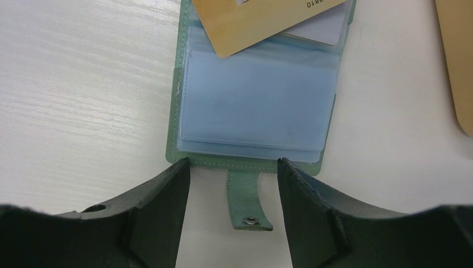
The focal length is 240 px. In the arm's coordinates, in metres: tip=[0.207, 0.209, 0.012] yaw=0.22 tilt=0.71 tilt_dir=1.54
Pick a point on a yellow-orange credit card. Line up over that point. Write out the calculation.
Yellow-orange credit card: at (240, 22)
Spot straight below the gripper: (231, 160)
Offset right in the picture ~ 0.004 m
Offset up in the picture ~ 0.080 m
Picture right, in the arm's axes = (cos(yaw), sin(yaw)) = (cos(0.22), sin(0.22)) = (0.976, 0.218)
Picture up, in the arm's axes = (-sin(yaw), cos(yaw)) = (-0.218, 0.976)
Move = offset right * picture right + offset up * picture up = 0.004 * (0.976, 0.218) + 0.080 * (-0.218, 0.976) = (-0.014, 0.079) m
Goal = tip + move = (0.207, 0.209) + (-0.014, 0.079) = (0.193, 0.288) m
Length of the move = sqrt((-0.014)**2 + 0.079**2) = 0.080 m
Lined up before moving (within 0.02 m)? 0.080 >= 0.02, so no
